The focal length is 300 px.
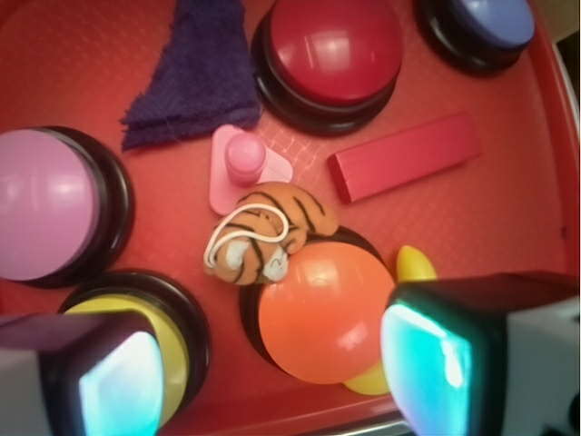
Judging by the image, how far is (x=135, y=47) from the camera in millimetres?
167

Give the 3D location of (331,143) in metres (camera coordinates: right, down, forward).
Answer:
(0.033, -0.047, 0.178)

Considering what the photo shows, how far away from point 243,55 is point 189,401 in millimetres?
183

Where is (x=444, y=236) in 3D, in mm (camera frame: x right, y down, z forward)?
(106, 9, 185)

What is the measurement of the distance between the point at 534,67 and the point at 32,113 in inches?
13.42

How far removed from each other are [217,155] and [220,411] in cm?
14.2

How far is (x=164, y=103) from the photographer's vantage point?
153mm

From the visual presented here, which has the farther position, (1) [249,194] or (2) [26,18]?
(2) [26,18]

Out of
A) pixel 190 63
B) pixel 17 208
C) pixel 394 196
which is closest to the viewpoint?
pixel 17 208

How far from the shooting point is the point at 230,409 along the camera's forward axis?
165mm

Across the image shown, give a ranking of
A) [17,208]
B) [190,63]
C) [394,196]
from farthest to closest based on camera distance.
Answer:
[394,196] → [190,63] → [17,208]

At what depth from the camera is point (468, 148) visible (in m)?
0.174

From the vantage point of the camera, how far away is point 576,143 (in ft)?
0.628

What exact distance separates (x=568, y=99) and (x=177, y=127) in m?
0.272

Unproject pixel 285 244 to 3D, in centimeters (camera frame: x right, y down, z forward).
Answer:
(0.4, 0.9, 12.3)

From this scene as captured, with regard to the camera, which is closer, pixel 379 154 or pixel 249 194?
pixel 249 194

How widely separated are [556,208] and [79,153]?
0.998 feet

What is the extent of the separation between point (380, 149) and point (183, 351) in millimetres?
146

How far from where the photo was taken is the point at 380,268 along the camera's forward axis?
5.76 inches

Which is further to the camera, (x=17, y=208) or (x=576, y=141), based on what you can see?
(x=576, y=141)

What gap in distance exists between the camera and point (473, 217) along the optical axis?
7.43 inches

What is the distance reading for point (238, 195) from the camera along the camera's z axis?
16.2 cm

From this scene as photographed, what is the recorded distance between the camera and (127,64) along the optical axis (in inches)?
6.53
